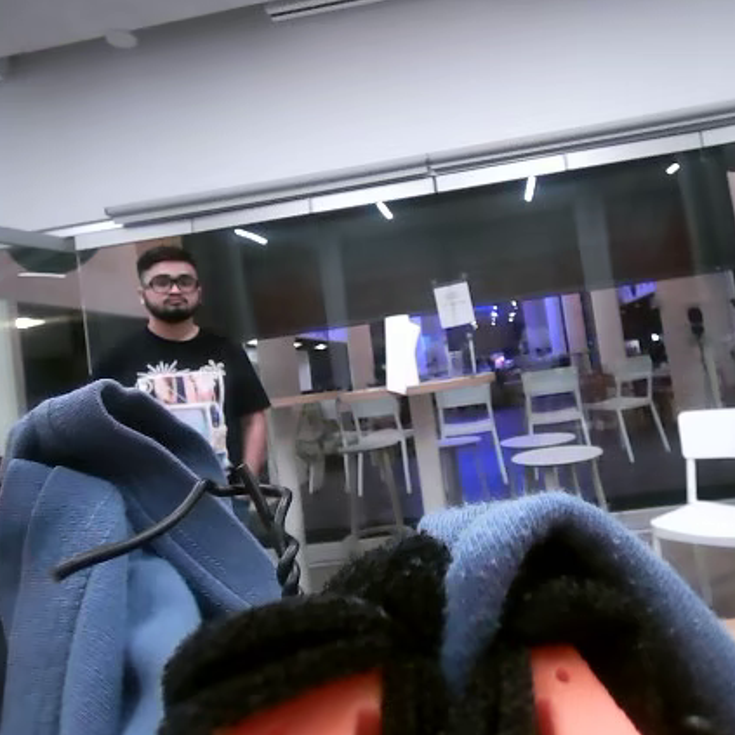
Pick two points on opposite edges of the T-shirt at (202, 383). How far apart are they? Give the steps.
True size ≈ 37.6 cm
Edges: (130, 337), (249, 413)
Apparent size = √((249 - 130)² + (413 - 337)²) = 141 px
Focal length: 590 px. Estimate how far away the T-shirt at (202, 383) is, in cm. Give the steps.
Depth = focal length · true size / apparent size = 590 · 37.6 / 141 = 157.3 cm
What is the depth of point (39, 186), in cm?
304.3
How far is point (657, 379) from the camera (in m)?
3.152
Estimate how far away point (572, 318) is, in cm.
317.4
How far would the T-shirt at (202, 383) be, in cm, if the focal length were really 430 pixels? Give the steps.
Depth = focal length · true size / apparent size = 430 · 37.6 / 141 = 114.7 cm
